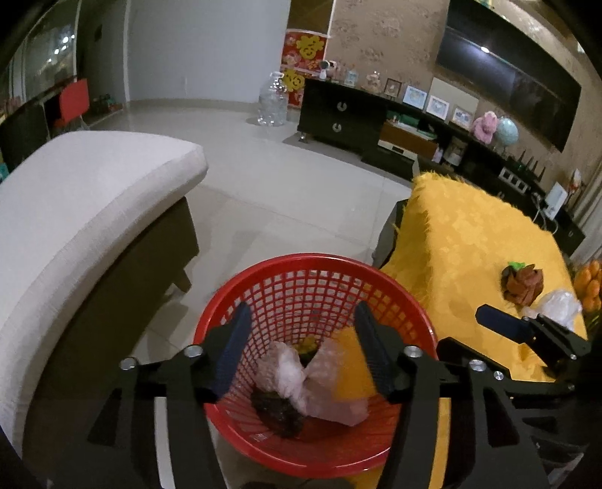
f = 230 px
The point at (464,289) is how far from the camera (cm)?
25
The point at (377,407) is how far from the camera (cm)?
20
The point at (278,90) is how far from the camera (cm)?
141
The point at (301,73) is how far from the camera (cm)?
140
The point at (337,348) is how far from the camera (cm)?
28
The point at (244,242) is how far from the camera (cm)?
78
